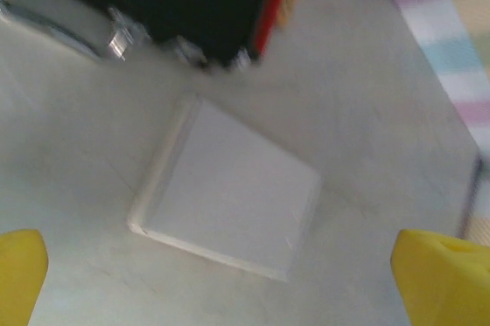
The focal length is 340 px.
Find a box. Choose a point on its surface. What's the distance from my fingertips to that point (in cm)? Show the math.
Where the fingertips would meet: pixel (219, 249), depth ~ 9.3 cm
Box: pixel (230, 200), depth ~ 35.2 cm
Ahead = object depth - fingertip depth = 35.2 - 9.3 = 25.9 cm
Right of the fingertips ~ 1.4 cm
Down from the fingertips ~ 4.7 cm
Total distance = sqrt(ahead**2 + right**2 + down**2) = sqrt(25.9**2 + 1.4**2 + 4.7**2) = 26.4 cm
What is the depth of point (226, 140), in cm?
35.2
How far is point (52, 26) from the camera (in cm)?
26.9
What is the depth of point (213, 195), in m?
0.341
